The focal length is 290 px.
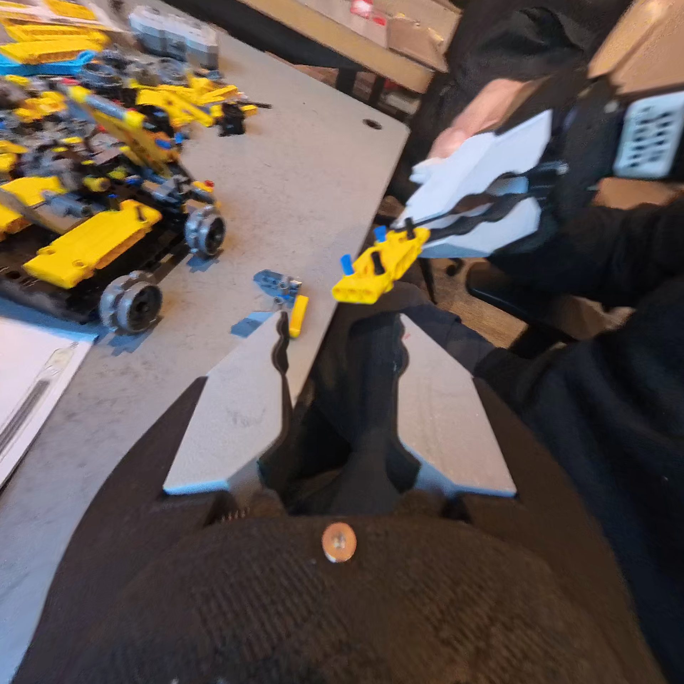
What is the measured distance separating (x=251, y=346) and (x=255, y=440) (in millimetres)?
43

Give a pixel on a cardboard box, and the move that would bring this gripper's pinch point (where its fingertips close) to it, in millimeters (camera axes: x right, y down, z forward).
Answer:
[399,26], offset (115, -610, 415)

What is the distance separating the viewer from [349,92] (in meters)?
0.622

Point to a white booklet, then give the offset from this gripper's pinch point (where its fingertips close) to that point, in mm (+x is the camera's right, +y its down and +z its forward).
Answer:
(33, 381), offset (-163, 36, 0)

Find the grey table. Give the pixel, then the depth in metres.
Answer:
(289, 177), 0.333 metres

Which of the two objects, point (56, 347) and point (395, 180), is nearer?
point (56, 347)

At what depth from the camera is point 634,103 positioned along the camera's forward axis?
16.6 centimetres

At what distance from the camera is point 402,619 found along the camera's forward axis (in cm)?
4.2

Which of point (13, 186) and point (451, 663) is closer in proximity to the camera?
point (451, 663)

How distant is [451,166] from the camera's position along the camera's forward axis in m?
0.147

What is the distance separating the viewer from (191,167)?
0.289 m

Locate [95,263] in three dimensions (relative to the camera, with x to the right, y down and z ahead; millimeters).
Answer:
(-137, -44, 160)

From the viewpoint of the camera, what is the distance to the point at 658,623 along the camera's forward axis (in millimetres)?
146

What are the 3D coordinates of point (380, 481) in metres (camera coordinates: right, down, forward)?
(0.037, 0.135, 0.278)

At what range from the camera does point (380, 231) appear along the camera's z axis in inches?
5.78

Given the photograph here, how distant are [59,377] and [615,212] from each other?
0.524m

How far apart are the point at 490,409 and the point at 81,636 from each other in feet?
0.302

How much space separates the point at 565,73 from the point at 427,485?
213 mm

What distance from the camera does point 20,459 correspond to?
13.3 cm

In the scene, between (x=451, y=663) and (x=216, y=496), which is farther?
(x=216, y=496)
